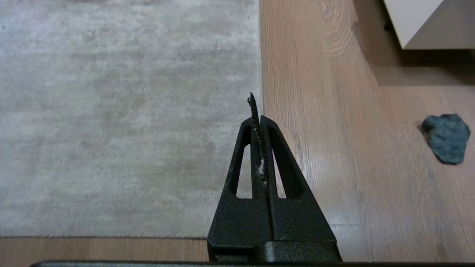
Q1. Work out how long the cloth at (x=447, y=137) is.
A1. 6.3 inches

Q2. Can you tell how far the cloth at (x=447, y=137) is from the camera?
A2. 29.2 inches

